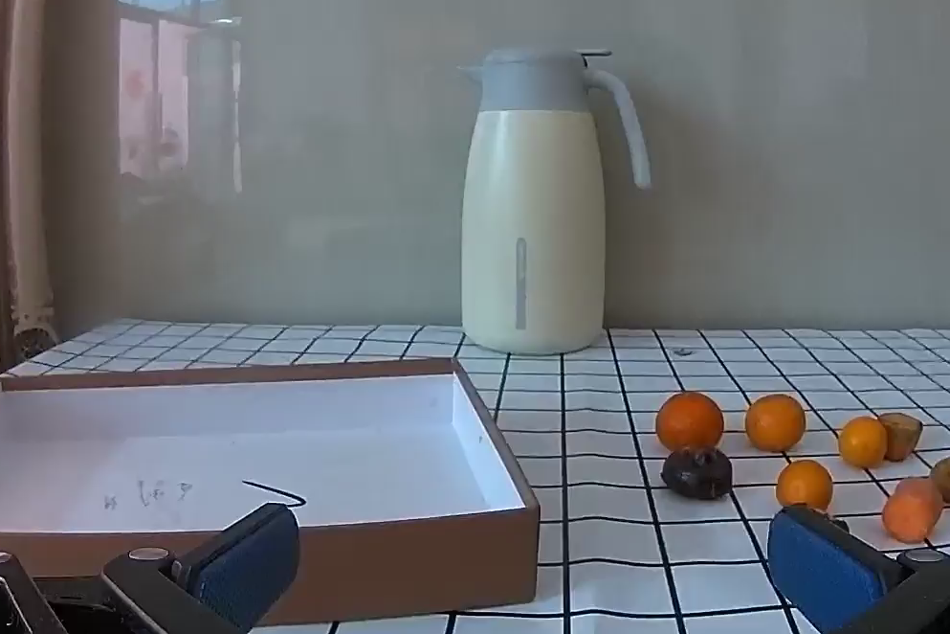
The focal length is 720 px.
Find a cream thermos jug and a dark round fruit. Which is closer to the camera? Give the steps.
Cream thermos jug: pixel (534, 193), depth ≈ 61.5 cm
Dark round fruit: pixel (698, 470), depth ≈ 38.4 cm
Depths: 38.4 < 61.5
Closer: dark round fruit
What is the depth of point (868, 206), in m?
0.727
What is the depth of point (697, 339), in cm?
71.3
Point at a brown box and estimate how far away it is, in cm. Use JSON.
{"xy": [55, 470], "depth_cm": 37.2}
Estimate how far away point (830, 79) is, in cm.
69.6
